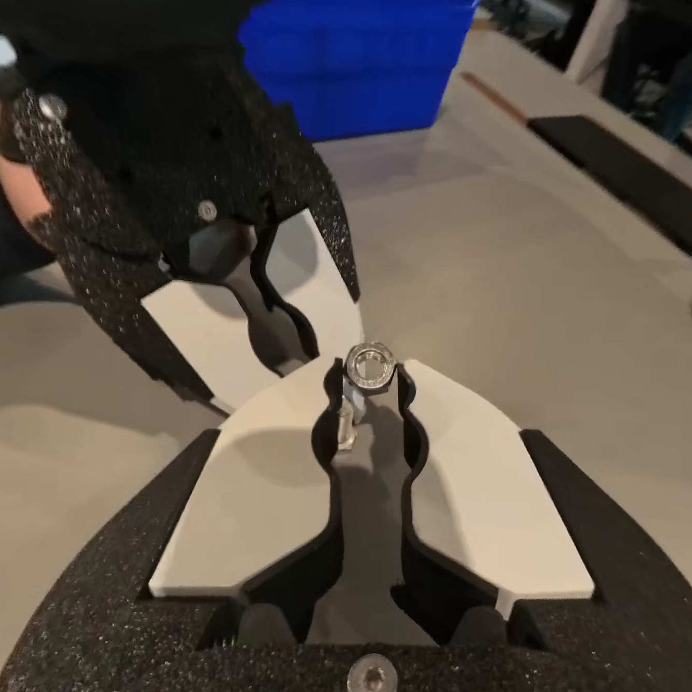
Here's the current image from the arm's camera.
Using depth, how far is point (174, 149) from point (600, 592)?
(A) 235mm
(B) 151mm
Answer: B
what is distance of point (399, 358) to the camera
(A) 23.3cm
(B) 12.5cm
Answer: A
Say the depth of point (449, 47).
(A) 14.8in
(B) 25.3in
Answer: A
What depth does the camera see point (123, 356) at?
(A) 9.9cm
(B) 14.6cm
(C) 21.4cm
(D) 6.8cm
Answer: C
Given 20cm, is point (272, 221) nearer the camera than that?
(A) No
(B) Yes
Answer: B
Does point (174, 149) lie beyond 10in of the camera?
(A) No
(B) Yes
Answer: A
